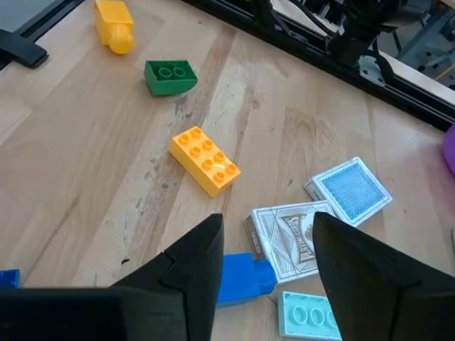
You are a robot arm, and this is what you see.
Distance of the yellow brick @ (205, 162) from the lens, in cm? Roughly is fine. -> roughly 27 cm
Let me know whether the green brick @ (170, 77) exceeds 1.7 cm in width. -> yep
Along its longest axis, how long is the green brick @ (170, 77), in cm? Roughly is fine. -> roughly 5 cm
Which one's nearer, the blue card @ (350, 191) or the pale teal brick @ (310, 314)? -> the pale teal brick
Which one is closer to the lens, the patterned card @ (288, 242) or the blue brick @ (244, 278), in this image? -> the blue brick
